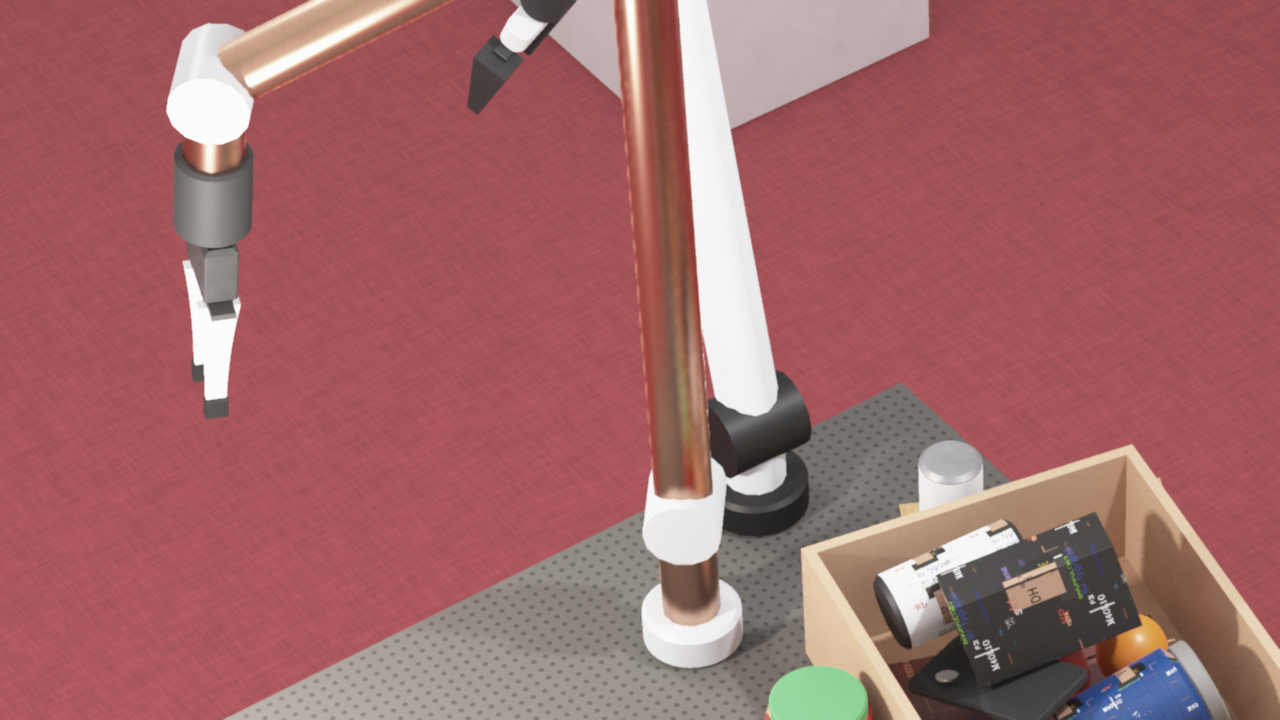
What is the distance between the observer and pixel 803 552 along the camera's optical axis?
398.8 cm

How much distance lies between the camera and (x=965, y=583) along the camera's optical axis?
389.4 centimetres

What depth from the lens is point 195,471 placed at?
218.70 inches

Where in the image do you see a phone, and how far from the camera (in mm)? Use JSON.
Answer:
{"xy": [1003, 696], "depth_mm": 3886}

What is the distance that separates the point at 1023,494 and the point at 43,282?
207.0 centimetres

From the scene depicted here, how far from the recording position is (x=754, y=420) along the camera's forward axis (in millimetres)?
4115

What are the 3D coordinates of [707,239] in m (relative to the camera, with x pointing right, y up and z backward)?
(0.056, 0.100, -4.031)

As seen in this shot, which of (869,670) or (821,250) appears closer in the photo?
(869,670)

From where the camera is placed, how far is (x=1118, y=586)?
387.5cm

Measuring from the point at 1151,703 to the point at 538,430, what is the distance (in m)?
1.80

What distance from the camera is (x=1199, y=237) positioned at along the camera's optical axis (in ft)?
18.92

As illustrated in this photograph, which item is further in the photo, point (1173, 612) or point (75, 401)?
point (75, 401)

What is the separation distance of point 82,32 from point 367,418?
852 mm

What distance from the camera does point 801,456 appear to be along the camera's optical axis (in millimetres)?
4255

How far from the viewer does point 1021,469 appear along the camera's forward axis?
548.2cm

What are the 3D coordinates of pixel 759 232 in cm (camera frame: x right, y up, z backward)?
(14.3, 15.2, -581.8)

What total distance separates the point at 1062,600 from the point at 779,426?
35.8cm
